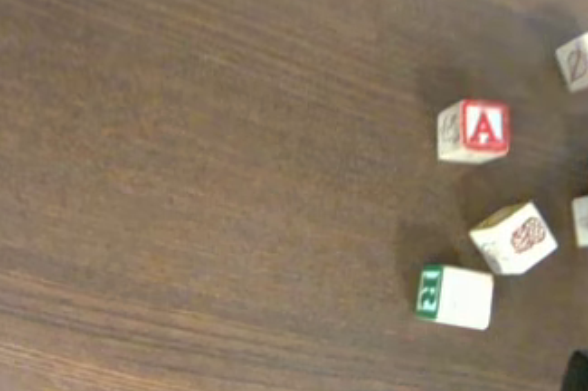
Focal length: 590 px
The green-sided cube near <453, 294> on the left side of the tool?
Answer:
nope
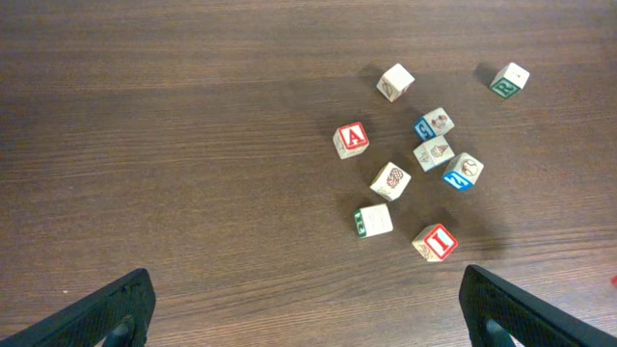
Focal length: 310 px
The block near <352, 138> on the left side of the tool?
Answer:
nope
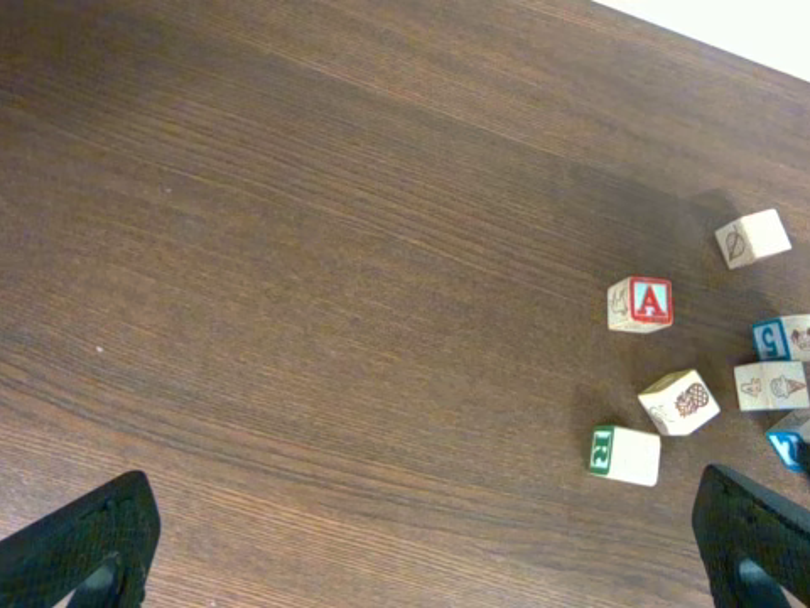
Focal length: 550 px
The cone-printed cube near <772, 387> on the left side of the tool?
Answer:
nope
